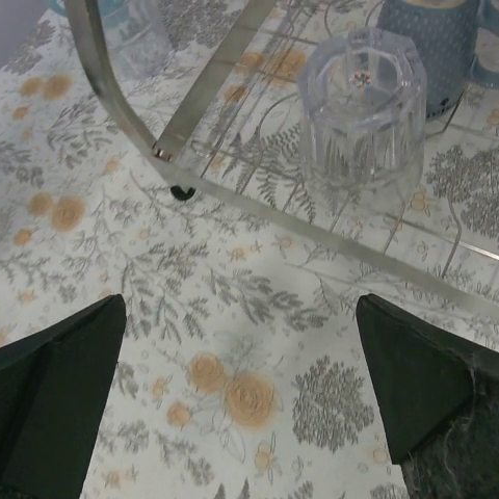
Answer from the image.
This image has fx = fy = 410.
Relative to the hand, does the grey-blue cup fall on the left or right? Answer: right
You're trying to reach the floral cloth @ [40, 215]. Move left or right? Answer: left
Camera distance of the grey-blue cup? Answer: 9.0 inches
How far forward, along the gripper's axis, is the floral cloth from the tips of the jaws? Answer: 8.7 inches
